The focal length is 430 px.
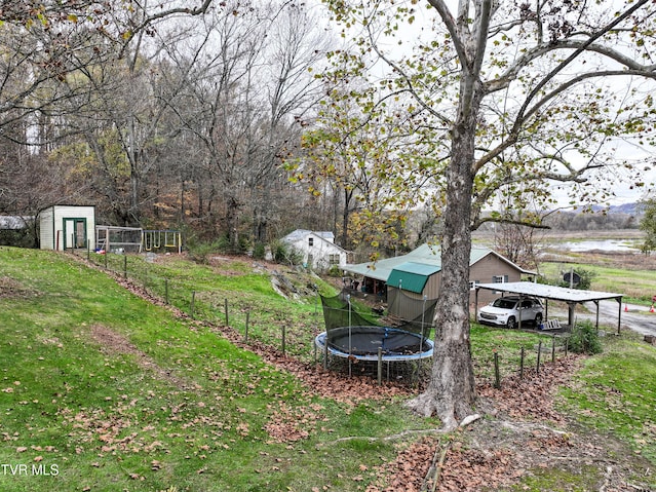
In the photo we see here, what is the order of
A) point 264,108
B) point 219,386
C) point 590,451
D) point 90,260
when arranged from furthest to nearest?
point 264,108 → point 90,260 → point 219,386 → point 590,451

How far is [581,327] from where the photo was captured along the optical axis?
17.5 meters

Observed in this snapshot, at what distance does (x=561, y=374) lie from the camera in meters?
13.3

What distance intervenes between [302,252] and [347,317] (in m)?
25.8

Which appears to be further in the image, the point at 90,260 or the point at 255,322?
the point at 90,260

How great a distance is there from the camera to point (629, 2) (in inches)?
329

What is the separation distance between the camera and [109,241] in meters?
27.0

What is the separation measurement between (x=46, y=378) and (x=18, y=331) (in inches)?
102

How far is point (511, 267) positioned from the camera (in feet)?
100

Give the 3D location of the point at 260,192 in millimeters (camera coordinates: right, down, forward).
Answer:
(-5584, -4410, 35087)

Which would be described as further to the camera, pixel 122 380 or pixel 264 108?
pixel 264 108

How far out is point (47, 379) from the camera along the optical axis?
27.2 feet

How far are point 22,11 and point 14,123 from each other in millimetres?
6827

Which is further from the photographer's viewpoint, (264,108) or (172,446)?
(264,108)

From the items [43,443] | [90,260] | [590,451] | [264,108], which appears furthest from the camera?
[264,108]

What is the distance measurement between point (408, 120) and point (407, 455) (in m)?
7.45

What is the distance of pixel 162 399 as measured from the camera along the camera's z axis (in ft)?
27.9

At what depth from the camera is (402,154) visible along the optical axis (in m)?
11.1

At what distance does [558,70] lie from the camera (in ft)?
28.6

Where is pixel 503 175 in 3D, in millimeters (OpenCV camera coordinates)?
(4653, -1879, 11278)

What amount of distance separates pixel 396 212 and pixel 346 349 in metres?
3.96

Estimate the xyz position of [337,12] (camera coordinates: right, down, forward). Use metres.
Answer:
(0.19, -4.69, 8.56)

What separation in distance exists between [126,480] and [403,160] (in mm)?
9025
